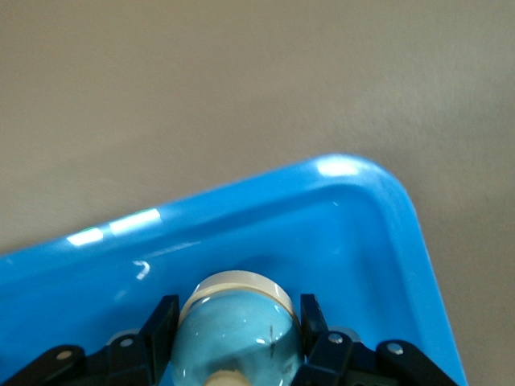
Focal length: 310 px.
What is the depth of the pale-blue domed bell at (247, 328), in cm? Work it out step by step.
Actual span: about 5.2 cm
Endpoints: (177, 328), (299, 328)
Span in the image = 299 - 177 = 122 px
Distance from the camera = focal length * actual span / span in the image = 310 * 5.2 / 122 = 13.2 cm
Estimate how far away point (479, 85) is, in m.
0.17
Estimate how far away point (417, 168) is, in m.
0.17
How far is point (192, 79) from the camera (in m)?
0.18
